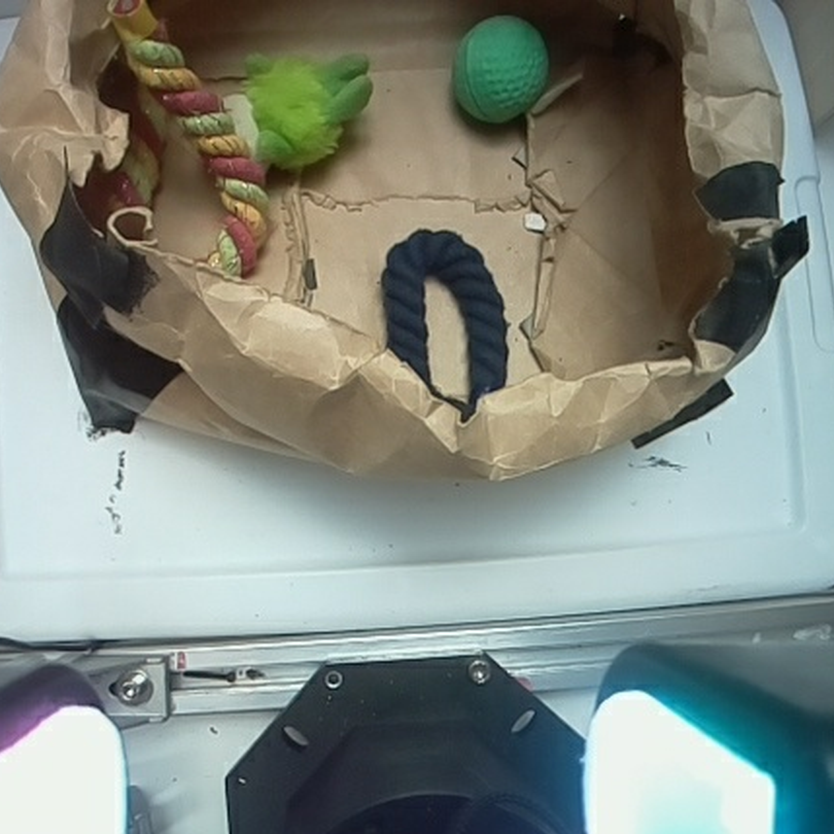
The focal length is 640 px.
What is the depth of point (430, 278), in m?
0.285
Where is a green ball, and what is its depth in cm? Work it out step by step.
Pixel: (504, 59)
Edge pixels: (453, 69), (547, 69)
Size in pixels = 547 − 453 = 94 px
Real size ≈ 3.9 cm
Depth = focal length × real size ÷ size in pixels = 640 × 3.9 ÷ 94 = 26.6 cm
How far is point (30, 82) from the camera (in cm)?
18.9
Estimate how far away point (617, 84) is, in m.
0.282
